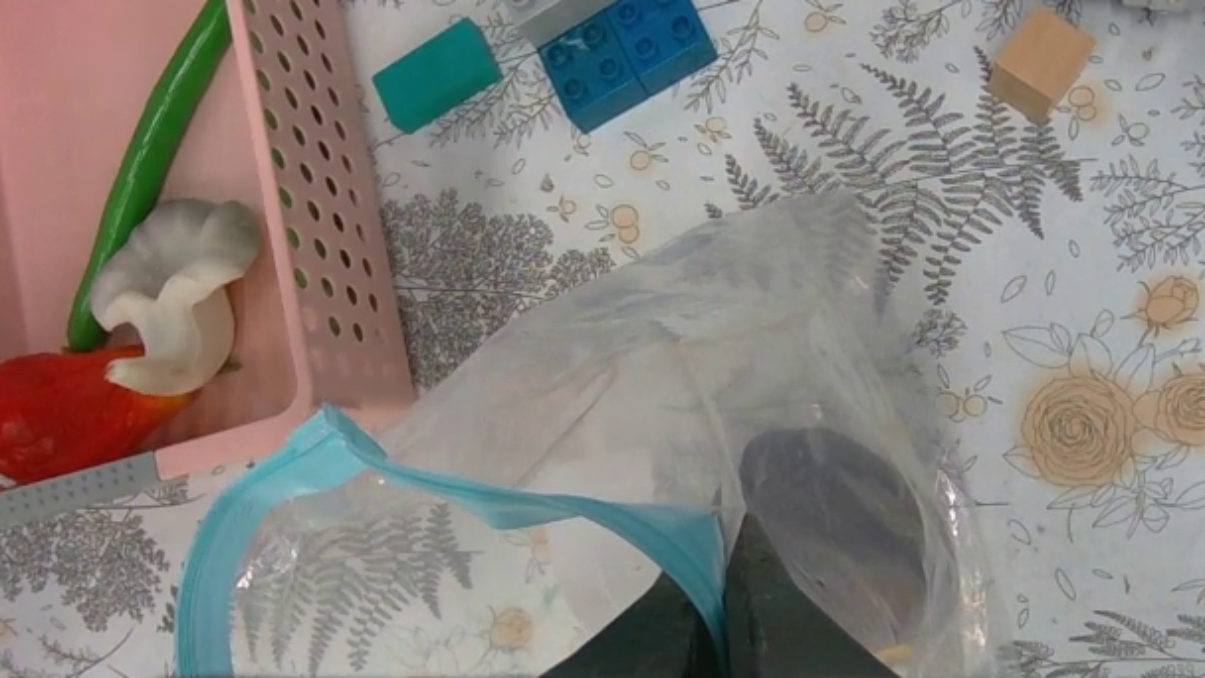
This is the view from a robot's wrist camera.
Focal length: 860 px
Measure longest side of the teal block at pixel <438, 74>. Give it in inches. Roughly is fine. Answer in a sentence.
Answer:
Lengthwise, the teal block at pixel <438, 74> comes in at around 2 inches.
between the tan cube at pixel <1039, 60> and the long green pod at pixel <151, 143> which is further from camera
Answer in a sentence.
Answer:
When the tan cube at pixel <1039, 60> and the long green pod at pixel <151, 143> are compared by camera distance, the farther is the long green pod.
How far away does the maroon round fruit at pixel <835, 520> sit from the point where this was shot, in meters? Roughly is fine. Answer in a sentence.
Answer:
Relative to the camera, the maroon round fruit at pixel <835, 520> sits at a depth of 0.33 meters.
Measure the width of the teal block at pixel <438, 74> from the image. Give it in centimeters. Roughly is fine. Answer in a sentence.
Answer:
The physical width of the teal block at pixel <438, 74> comes out to 3 centimeters.
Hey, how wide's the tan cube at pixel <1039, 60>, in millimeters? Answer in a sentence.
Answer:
The true width of the tan cube at pixel <1039, 60> is 27 millimeters.
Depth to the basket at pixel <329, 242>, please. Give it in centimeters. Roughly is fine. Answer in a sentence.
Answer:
The camera is separated from the basket at pixel <329, 242> by 32 centimeters.
